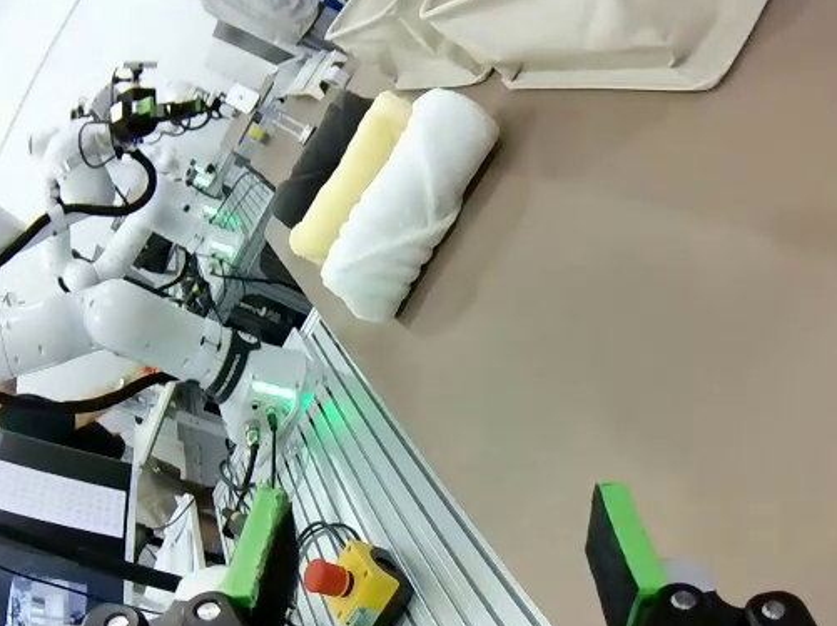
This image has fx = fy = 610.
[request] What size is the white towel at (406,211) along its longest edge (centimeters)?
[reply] A ruler laid along the white towel at (406,211) would read about 20.8 centimetres.
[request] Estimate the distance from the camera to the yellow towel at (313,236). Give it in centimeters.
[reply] The photo places the yellow towel at (313,236) at a depth of 65.4 centimetres.
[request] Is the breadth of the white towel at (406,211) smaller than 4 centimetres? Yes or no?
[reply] no
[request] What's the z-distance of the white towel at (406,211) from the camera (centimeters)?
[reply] The depth of the white towel at (406,211) is 50.6 centimetres.
